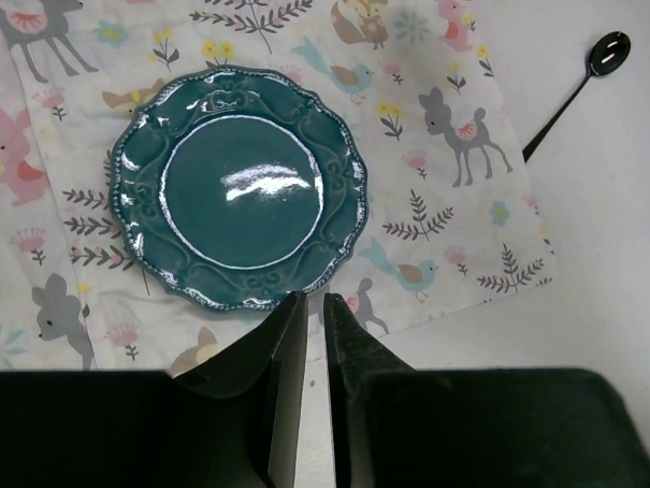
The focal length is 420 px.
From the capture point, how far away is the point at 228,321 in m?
0.342

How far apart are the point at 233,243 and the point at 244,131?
3.81 inches

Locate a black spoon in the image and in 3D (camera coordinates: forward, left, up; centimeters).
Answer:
(585, 82), at (47.1, -29.4, 18.3)

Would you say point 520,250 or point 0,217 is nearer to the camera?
point 0,217

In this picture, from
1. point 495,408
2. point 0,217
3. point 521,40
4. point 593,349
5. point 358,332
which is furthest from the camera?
point 521,40

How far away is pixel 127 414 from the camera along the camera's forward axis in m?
0.032

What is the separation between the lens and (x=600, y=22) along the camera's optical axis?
0.490 meters

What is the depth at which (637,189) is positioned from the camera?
471 mm

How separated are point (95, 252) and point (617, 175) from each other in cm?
53.3

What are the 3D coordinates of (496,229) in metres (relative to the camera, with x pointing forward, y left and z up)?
(0.418, -0.172, 0.014)

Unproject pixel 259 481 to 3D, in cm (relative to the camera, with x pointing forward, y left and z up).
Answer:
(7.1, 1.1, -4.1)

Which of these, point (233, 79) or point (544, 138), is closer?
point (233, 79)

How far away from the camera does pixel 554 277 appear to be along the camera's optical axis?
428 millimetres

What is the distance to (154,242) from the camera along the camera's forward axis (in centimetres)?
32.4

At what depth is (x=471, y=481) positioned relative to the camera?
2.9 cm

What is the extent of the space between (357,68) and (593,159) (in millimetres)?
283

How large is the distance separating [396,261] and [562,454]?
36.1 centimetres

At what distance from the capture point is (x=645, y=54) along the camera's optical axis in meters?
0.501

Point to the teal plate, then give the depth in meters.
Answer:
(239, 186), 0.356 meters
